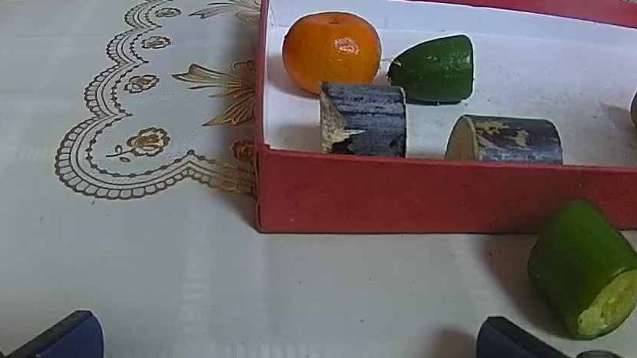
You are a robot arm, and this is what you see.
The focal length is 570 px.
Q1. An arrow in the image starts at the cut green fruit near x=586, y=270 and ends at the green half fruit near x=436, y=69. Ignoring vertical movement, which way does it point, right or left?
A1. left

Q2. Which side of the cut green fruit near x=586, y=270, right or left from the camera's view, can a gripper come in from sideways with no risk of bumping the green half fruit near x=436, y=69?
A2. right

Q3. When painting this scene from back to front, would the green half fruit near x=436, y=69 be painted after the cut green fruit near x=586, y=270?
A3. no

